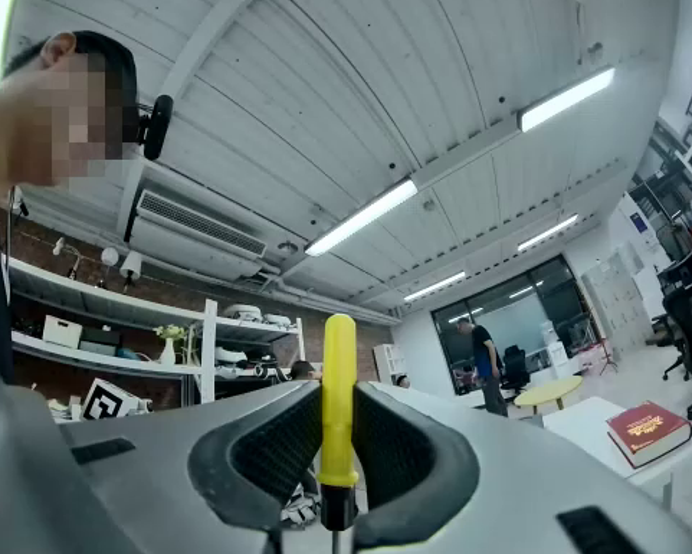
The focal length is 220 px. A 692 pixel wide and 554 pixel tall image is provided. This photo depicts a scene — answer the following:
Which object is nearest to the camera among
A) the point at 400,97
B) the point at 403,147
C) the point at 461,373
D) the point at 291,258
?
the point at 400,97

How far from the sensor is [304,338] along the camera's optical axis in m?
3.35

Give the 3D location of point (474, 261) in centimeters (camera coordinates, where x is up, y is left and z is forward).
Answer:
(33.2, -269.7, 423.4)

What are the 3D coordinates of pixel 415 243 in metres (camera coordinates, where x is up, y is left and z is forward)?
(0.509, -1.063, 3.258)

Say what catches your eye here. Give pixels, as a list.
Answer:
- screwdriver (338,405)

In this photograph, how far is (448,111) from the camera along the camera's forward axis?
1500 mm

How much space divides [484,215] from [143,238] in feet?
13.85

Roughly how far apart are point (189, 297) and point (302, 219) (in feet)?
5.31

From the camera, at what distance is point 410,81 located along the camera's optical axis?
1266mm

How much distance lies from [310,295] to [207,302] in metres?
1.67

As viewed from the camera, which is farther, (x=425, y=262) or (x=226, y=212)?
(x=425, y=262)

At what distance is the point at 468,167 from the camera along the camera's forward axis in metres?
2.07

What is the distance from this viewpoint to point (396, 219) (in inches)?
105.59

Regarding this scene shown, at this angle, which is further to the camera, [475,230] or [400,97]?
[475,230]

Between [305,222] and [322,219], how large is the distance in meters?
0.20

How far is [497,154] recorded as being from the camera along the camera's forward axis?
192.5 cm

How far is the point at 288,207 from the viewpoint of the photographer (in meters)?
2.20

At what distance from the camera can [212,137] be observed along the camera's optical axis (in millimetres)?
1357
